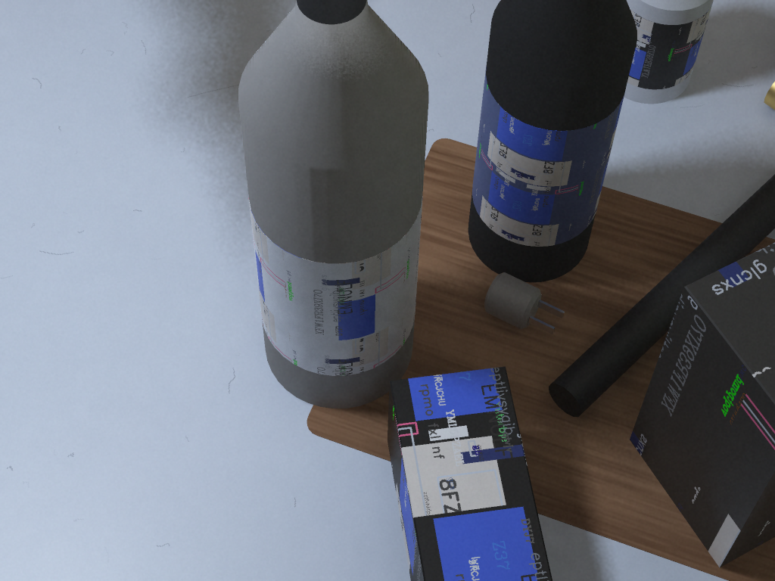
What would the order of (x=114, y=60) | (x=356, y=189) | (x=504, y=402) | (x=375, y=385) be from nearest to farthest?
(x=356, y=189), (x=504, y=402), (x=375, y=385), (x=114, y=60)

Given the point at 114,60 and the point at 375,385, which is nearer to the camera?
the point at 375,385

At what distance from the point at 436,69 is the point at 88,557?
400 mm

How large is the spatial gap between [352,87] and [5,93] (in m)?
0.41

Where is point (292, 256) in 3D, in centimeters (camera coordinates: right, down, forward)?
(-4.7, -1.7, 72.3)

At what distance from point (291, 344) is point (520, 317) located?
0.14 meters

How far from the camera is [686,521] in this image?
0.82 m

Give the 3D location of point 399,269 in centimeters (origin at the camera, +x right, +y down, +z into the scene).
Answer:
(0.6, -1.1, 75.1)

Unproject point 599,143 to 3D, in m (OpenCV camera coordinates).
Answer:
(0.115, -0.080, 0.794)

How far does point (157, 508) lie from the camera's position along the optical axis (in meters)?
0.82

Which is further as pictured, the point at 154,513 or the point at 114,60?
the point at 114,60

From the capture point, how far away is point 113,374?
0.86 metres

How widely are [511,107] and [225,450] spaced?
0.25m

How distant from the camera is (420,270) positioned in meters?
0.90

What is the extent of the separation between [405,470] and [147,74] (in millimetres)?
371

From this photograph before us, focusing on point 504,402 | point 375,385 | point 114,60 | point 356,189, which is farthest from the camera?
point 114,60

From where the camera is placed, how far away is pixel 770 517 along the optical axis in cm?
76.8

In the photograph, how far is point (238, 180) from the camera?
0.94 m

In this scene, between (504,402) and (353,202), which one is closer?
(353,202)

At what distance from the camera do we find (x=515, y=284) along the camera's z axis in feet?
2.84

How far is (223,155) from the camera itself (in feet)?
3.11

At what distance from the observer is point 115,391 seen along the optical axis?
0.85 meters

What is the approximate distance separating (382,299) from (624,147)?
0.27 m
